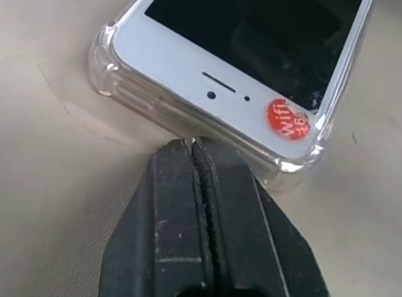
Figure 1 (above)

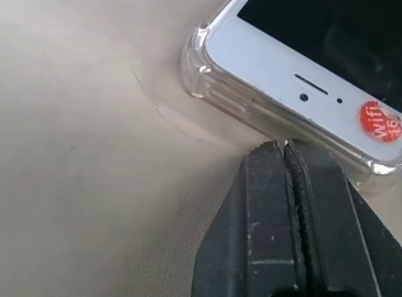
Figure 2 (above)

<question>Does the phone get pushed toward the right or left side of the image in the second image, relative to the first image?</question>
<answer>right</answer>
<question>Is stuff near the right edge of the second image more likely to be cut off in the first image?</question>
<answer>no</answer>
